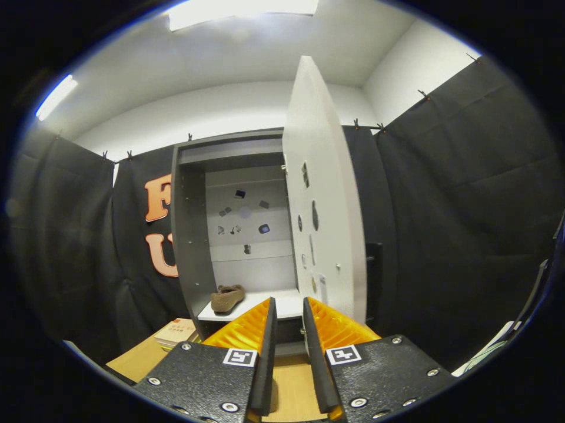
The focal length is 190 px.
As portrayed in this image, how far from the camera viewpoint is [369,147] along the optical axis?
114.5 cm

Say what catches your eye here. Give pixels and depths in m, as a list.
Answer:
- brown shoe [227,297]: 0.515 m
- grey shoe cabinet [192,235]: 0.595 m

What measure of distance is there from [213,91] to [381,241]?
5.947ft

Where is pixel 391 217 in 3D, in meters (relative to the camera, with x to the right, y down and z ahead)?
(0.680, 0.034, 1.075)

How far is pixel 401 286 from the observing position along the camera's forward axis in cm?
96.6

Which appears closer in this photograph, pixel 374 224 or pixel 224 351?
pixel 224 351

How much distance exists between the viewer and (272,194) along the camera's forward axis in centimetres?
80.9

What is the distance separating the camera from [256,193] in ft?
2.64

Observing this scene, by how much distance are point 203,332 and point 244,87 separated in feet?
6.00

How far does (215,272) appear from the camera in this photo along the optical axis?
2.400 feet

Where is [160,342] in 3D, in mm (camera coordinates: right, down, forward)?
(-526, 631, 498)

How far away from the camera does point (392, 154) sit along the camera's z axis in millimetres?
1039

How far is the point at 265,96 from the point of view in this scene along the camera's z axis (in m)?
1.26

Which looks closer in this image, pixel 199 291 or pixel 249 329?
pixel 249 329

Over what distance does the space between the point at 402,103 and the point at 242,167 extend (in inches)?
51.08

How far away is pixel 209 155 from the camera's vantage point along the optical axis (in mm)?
523

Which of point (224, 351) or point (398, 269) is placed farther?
point (398, 269)

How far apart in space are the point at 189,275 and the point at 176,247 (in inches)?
4.62
